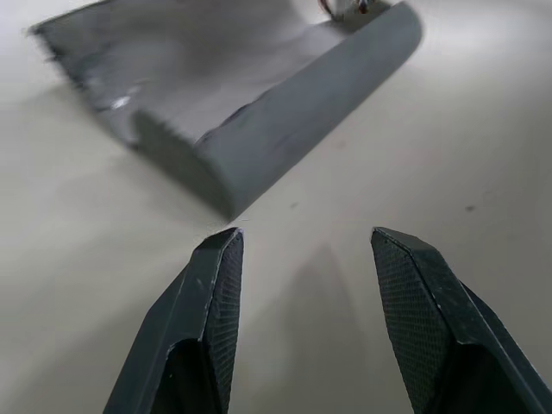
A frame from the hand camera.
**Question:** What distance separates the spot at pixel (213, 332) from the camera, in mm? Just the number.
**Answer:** 65

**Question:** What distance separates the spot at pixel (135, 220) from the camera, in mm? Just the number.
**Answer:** 125

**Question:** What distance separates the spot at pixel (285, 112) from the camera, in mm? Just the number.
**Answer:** 130

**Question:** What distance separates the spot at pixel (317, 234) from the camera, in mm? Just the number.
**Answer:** 123

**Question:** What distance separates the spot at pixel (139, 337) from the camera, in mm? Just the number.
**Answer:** 61

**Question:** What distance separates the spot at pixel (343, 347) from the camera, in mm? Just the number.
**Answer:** 97

